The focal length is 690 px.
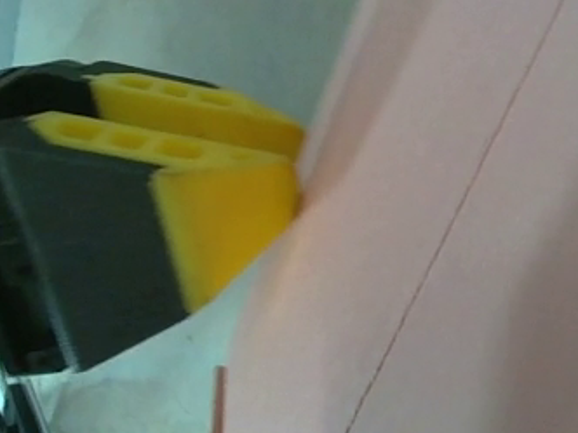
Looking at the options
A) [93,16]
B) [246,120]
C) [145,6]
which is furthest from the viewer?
[93,16]

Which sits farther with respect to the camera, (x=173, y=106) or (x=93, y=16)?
(x=93, y=16)

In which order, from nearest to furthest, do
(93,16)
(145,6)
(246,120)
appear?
(246,120)
(145,6)
(93,16)

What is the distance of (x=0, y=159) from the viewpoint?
0.465ft

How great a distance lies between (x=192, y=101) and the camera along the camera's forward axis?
7.55 inches

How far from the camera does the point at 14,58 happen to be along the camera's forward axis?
1.830 ft

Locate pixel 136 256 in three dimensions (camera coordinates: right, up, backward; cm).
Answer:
(-3.3, -0.9, -14.8)

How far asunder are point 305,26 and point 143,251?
0.120 meters

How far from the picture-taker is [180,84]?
0.675 feet

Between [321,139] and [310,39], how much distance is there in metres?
0.080

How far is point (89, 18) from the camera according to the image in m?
0.412

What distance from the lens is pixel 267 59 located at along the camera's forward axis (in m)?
0.255

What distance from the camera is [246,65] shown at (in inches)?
10.49

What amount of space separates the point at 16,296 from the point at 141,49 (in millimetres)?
211

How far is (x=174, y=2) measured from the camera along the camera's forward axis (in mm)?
318

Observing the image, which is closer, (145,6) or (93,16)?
(145,6)

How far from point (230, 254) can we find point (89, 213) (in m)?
0.032

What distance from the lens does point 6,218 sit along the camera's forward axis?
0.151 metres

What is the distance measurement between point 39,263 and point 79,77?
68 millimetres

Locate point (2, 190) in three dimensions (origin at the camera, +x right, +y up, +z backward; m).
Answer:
(-0.064, 0.006, -0.149)

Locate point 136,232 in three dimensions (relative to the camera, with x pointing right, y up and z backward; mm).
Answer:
(-33, -3, -146)

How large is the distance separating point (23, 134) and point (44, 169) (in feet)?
0.043
